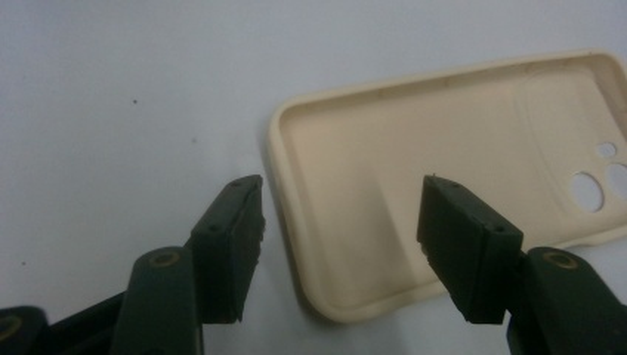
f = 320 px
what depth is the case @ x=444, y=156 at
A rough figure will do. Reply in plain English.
About 0.13 metres.

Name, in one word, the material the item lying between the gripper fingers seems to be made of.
Plastic

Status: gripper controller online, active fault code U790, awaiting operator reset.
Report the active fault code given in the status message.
Fault code U790

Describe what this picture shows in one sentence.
A beige phone case with camera cutouts lies open side up on a pale surface, with the dark fingers of a gripper in the foreground.

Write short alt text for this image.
Dark gripper fingers reaching toward a beige phone case on a pale surface.

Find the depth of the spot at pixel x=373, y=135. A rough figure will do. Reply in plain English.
About 0.13 metres from the camera.

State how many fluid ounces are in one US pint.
16 fluid ounces

